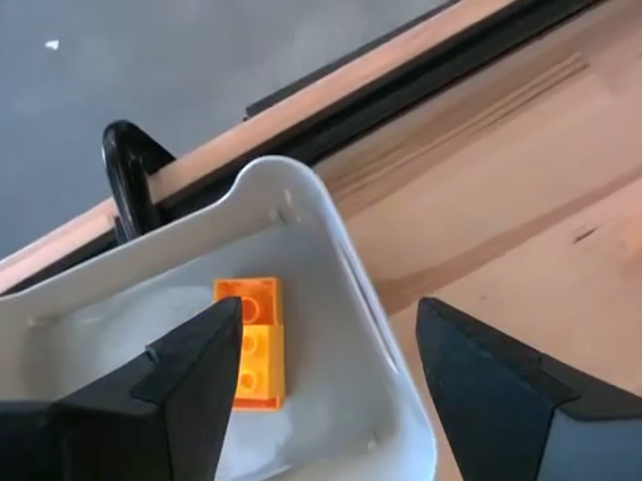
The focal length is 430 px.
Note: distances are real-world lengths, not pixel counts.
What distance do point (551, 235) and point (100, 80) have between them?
1.41 meters

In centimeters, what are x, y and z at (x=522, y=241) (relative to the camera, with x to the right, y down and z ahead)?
(10.9, 0.0, 24.1)

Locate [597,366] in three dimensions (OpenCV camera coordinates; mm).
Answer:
(141, 65, 227)

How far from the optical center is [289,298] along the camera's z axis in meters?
0.24

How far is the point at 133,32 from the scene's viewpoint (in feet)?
4.31

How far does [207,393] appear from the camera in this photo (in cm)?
7.5

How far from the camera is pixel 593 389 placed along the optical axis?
66 mm

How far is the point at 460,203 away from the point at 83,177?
4.163 feet

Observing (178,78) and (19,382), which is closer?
(19,382)

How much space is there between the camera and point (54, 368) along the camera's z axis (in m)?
0.24

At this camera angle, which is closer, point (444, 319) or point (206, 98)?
point (444, 319)

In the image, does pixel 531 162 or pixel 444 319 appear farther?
pixel 531 162

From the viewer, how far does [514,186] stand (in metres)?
0.25

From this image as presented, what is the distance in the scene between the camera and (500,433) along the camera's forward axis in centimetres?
7.4

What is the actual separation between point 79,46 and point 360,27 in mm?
879

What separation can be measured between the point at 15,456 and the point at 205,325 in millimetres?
51

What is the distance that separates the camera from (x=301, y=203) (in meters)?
0.22
